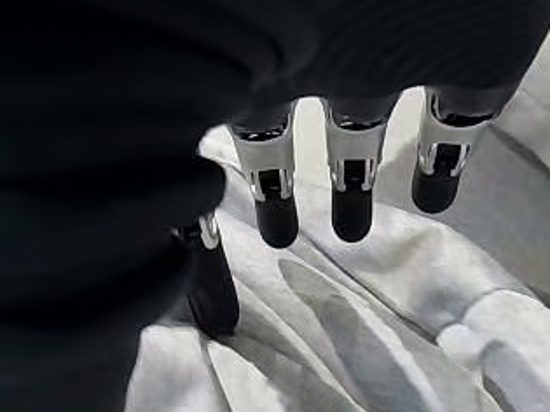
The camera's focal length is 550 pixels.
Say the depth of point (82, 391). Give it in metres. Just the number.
0.064

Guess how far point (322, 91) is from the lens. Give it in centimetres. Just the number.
9.7

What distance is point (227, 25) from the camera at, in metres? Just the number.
0.063

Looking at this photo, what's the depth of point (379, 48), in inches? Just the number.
3.4

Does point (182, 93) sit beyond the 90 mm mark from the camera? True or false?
False

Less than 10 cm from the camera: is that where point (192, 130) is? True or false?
True

